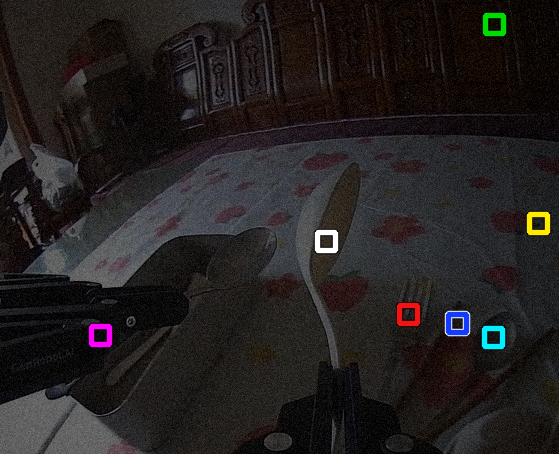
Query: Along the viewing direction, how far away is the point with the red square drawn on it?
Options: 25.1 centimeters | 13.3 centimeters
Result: 25.1 centimeters
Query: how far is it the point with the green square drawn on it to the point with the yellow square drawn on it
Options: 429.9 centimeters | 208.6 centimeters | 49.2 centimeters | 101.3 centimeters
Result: 101.3 centimeters
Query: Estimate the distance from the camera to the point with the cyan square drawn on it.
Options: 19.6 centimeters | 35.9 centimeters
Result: 19.6 centimeters
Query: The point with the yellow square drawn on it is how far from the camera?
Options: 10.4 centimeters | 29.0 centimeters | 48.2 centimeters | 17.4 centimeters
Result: 29.0 centimeters
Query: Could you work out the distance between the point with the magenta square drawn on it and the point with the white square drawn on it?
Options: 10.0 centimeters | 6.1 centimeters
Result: 10.0 centimeters
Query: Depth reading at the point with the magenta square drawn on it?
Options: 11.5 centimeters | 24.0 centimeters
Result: 11.5 centimeters
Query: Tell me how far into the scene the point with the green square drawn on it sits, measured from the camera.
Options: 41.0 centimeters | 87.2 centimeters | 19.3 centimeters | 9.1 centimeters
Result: 87.2 centimeters
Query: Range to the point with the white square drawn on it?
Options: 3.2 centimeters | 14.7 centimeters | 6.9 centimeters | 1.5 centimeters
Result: 14.7 centimeters
